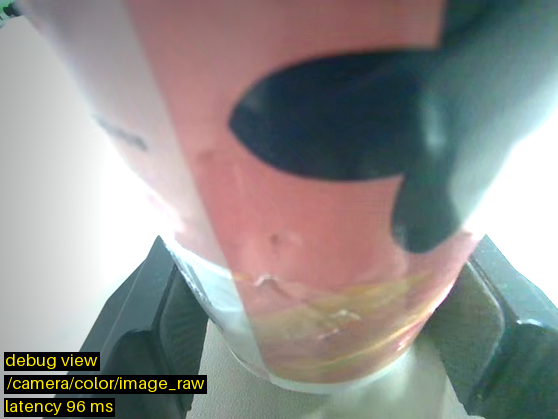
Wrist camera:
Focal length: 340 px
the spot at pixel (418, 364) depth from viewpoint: 0.080 meters.
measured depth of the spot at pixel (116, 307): 0.061 meters.
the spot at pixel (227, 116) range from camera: 0.042 meters.
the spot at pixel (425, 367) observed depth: 0.079 meters.
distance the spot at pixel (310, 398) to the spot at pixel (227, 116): 0.066 meters.
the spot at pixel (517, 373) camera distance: 0.058 meters.
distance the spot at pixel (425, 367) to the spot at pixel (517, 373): 0.024 meters.
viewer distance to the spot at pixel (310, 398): 0.078 meters.
